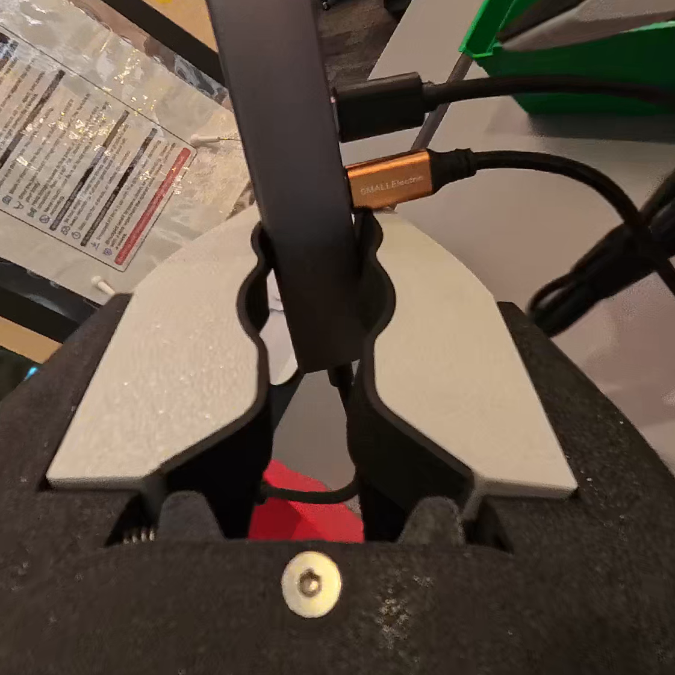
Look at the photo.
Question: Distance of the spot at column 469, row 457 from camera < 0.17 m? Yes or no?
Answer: yes

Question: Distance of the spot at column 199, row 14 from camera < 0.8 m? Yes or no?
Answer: yes

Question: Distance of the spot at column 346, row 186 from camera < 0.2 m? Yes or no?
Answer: yes

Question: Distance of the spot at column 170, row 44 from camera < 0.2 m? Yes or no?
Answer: no

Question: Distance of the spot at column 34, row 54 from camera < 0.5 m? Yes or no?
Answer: yes

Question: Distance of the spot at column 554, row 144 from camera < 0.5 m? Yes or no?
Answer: yes

